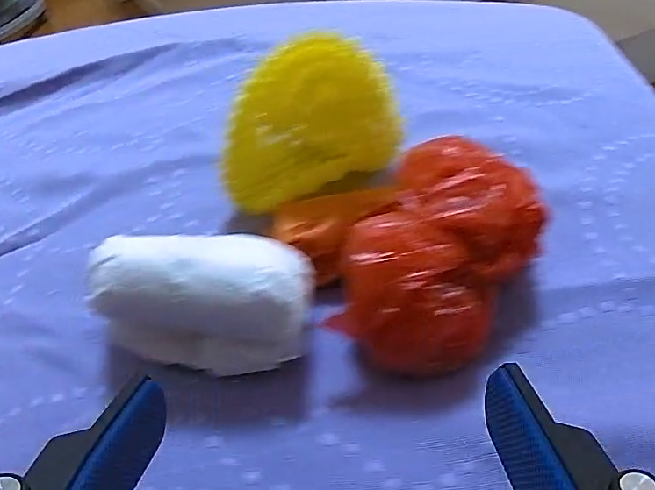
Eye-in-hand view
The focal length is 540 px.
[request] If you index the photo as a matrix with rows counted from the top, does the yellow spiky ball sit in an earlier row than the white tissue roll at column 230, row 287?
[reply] Yes.
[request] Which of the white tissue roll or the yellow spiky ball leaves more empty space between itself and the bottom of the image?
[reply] The yellow spiky ball.
